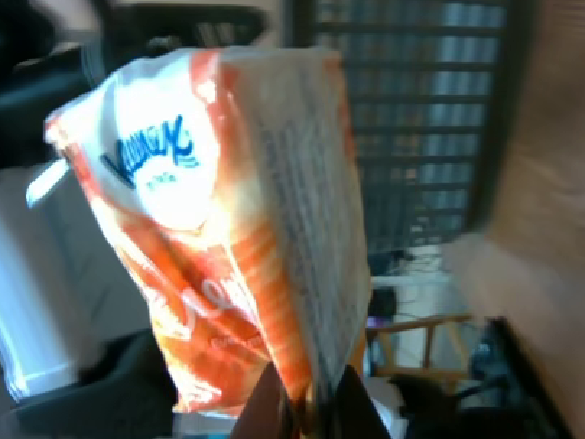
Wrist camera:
I need to know which is nearer the camera, the spot at pixel column 529, row 351 or the spot at pixel column 145, row 386. -> The spot at pixel column 145, row 386
Between the spot at pixel column 577, row 301 and the spot at pixel column 501, row 347, which is nearer the lens? -> The spot at pixel column 577, row 301
Out of the spot at pixel column 276, row 296 and the spot at pixel column 536, row 329, which is closer in? -> The spot at pixel column 276, row 296
How far away from the viewer does the spot at pixel column 503, row 124 sit? No need to be exact. -> Approx. 21 inches
Between the spot at pixel column 276, row 296 and the spot at pixel column 577, row 301, how far is it? No need to be exact. -> Approx. 17 inches
